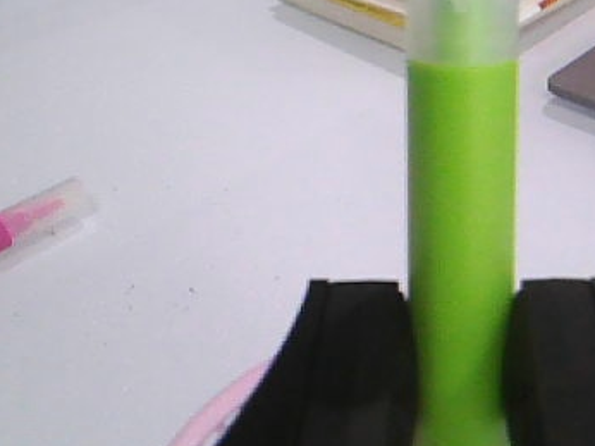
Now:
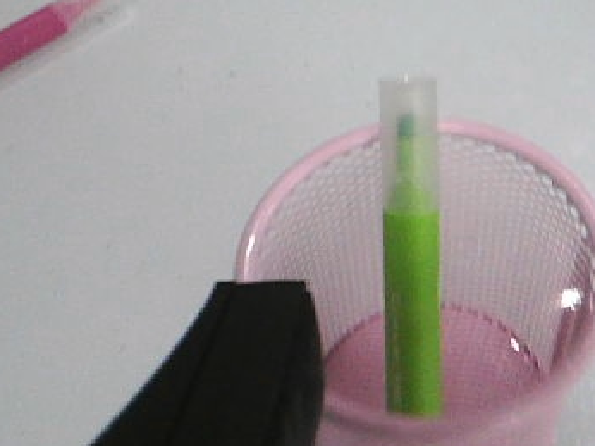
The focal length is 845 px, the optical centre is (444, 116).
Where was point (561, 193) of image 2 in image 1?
hidden
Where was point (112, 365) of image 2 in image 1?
out of view
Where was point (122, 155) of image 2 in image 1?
[52, 389]
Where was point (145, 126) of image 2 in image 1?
[84, 353]
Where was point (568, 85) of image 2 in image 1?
hidden
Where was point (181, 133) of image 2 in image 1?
[125, 360]
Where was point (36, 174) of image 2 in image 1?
out of view
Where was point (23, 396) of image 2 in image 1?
out of view
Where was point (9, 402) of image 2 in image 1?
out of view
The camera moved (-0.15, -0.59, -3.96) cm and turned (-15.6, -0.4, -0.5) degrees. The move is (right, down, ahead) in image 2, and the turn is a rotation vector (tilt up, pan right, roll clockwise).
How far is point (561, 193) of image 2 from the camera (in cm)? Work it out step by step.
In image 1: hidden, so can't triangulate
Depth by eye ≈ 21.7 cm
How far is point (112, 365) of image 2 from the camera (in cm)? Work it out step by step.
In image 1: out of view, so can't triangulate
Depth by eye ≈ 28.4 cm
